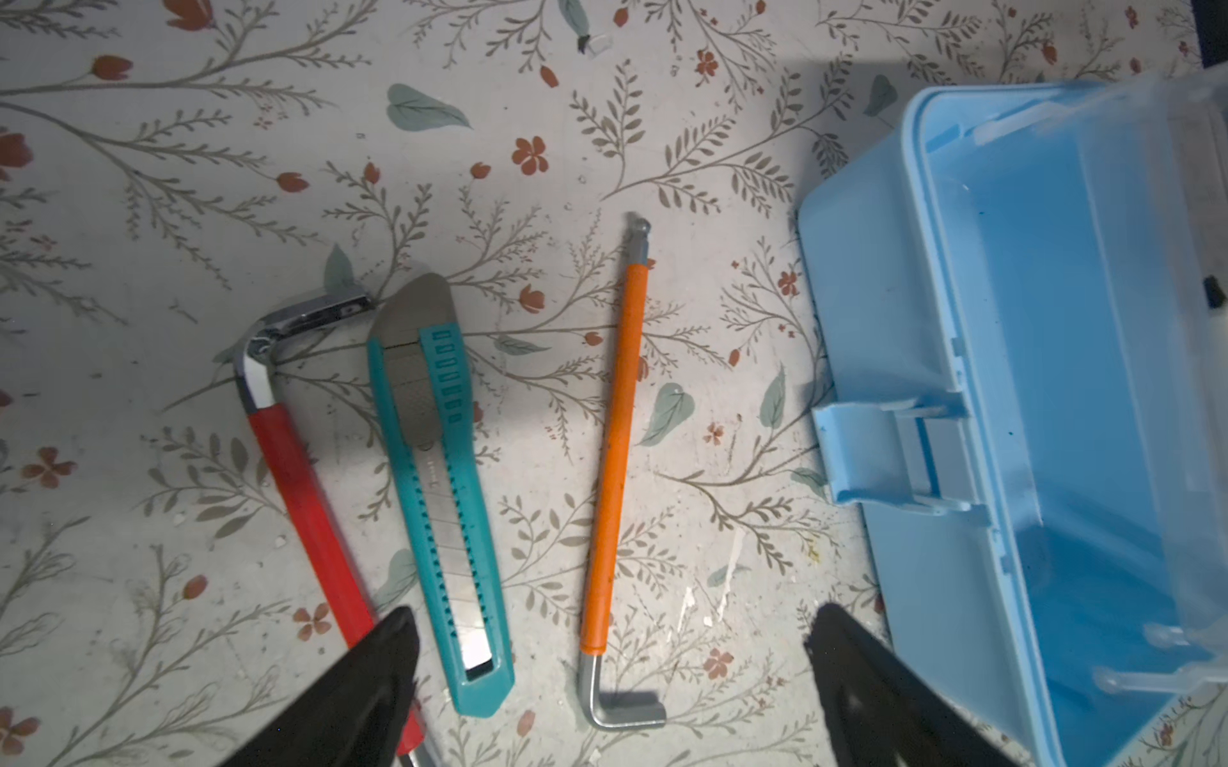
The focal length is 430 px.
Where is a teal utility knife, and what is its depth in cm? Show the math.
Location: (416, 344)
Edges: (402, 288), (485, 716)
Span in the image = √((485 − 402)² + (716 − 288)²) = 436 px
Real span ≈ 15.6 cm
Distance = focal length × real span ÷ span in the image = 430 × 15.6 ÷ 436 = 15.4 cm
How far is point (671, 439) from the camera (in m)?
0.205
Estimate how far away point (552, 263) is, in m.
0.192
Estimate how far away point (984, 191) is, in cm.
26.6
